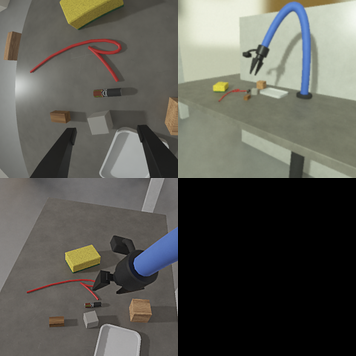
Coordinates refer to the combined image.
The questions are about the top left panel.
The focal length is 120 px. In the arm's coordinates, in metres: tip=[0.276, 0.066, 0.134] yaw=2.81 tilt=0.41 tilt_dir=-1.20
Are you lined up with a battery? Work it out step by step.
Battery: pixel (107, 92)
Where the gripper would land: (121, 103)
Gap right in the image ≈ -0.021 m
Gap up in the image ≈ 0.022 m
Image right, in the arm's axes = (cos(yaw), sin(yaw)) = (cos(2.81), sin(2.81)) = (-0.946, 0.326)
Image up, in the arm's axes = (-sin(yaw), cos(yaw)) = (-0.326, -0.946)
Move = gap right * image right + gap up * image up = -0.021 * (-0.946, 0.326) + 0.022 * (-0.326, -0.946) = (0.013, -0.028) m
New position = tip + move = (0.276, 0.066) + (0.013, -0.028) = (0.289, 0.038) m
Distance to move = sqrt(0.013^2 + (-0.028)^2) = 0.031 m
Lined up (within 0.02 m)? 0.031 >= 0.02, so no
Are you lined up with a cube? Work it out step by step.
Cube: pixel (100, 123)
Where the gripper would land: (121, 103)
Gap right in the image ≈ -0.031 m
Gap up in the image ≈ -0.027 m
Image right, in the arm's axes = (cos(yaw), sin(yaw)) = (cos(2.81), sin(2.81)) = (-0.946, 0.326)
Image up, in the arm's axes = (-sin(yaw), cos(yaw)) = (-0.326, -0.946)
Move = gap right * image right + gap up * image up = -0.031 * (-0.946, 0.326) + (-0.027) * (-0.326, -0.946) = (0.038, 0.015) m
New position = tip + move = (0.276, 0.066) + (0.038, 0.015) = (0.314, 0.081) m
Distance to move = sqrt(0.038^2 + 0.015^2) = 0.041 m
Lined up (within 0.02 m)? 0.041 >= 0.02, so no
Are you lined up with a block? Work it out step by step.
Block: pixel (60, 116)
Where the gripper would land: (121, 103)
Gap right in the image ≈ -0.125 m
Gap up in the image ≈ -0.027 m
Image right, in the arm's axes = (cos(yaw), sin(yaw)) = (cos(2.81), sin(2.81)) = (-0.946, 0.326)
Image up, in the arm's axes = (-sin(yaw), cos(yaw)) = (-0.326, -0.946)
Move = gap right * image right + gap up * image up = -0.125 * (-0.946, 0.326) + (-0.027) * (-0.326, -0.946) = (0.127, -0.015) m
New position = tip + move = (0.276, 0.066) + (0.127, -0.015) = (0.403, 0.051) m
Distance to move = sqrt(0.127^2 + (-0.015)^2) = 0.128 m
Lined up (within 0.02 m)? 0.128 >= 0.02, so no
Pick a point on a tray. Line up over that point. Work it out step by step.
Tray: pixel (126, 159)
Where the gripper would land: (121, 103)
Gap right in the image ≈ 0.013 m
Gap up in the image ≈ -0.128 m
Image right, in the arm's axes = (cos(yaw), sin(yaw)) = (cos(2.81), sin(2.81)) = (-0.946, 0.326)
Image up, in the arm's axes = (-sin(yaw), cos(yaw)) = (-0.326, -0.946)
Move = gap right * image right + gap up * image up = 0.013 * (-0.946, 0.326) + (-0.128) * (-0.326, -0.946) = (0.029, 0.125) m
New position = tip + move = (0.276, 0.066) + (0.029, 0.125) = (0.305, 0.191) m
Distance to move = sqrt(0.029^2 + 0.125^2) = 0.128 m
Lined up to begin with (within 0.02 m)? 0.128 >= 0.02, so no
